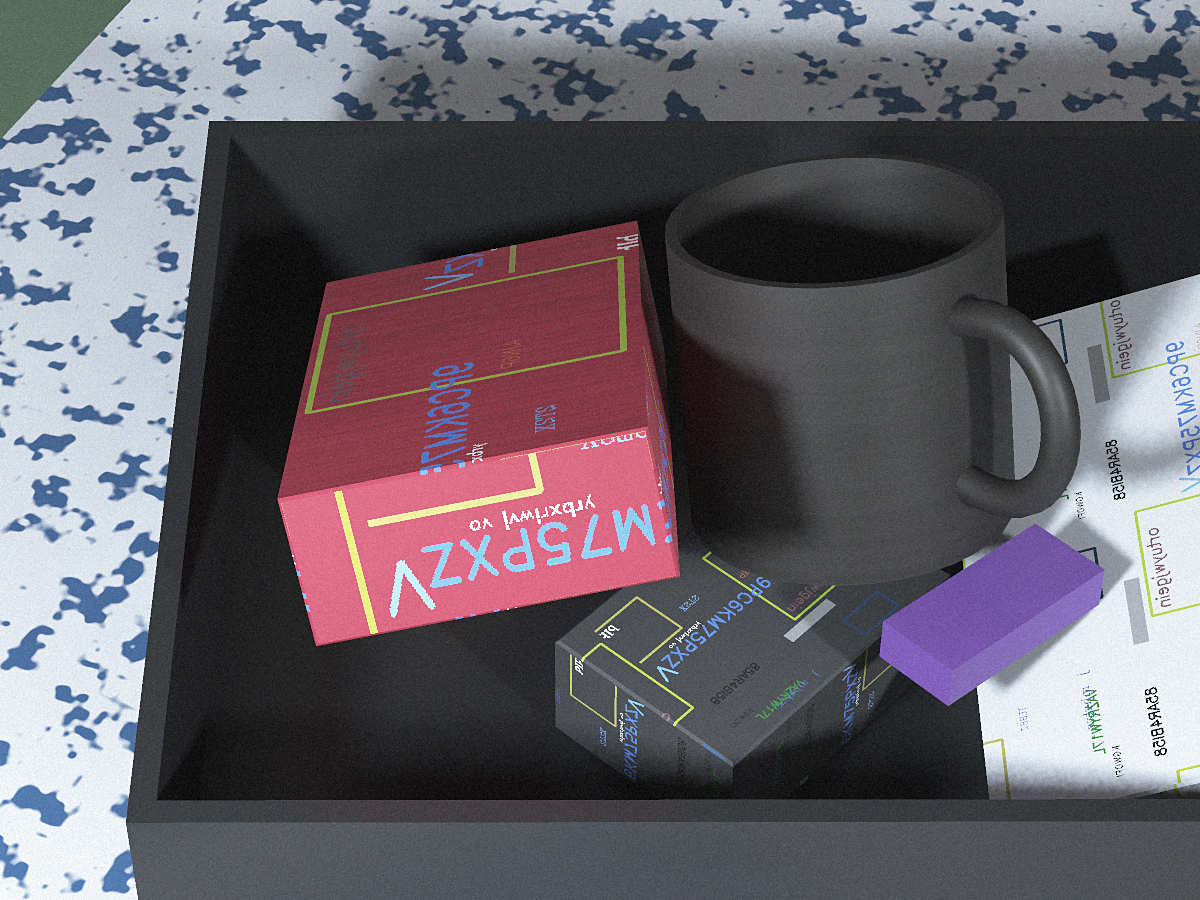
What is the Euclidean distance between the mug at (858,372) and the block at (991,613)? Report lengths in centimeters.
7.5 cm.
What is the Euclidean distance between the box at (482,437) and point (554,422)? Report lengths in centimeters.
1.8 cm.
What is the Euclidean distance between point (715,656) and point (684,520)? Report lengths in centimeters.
9.2 cm.
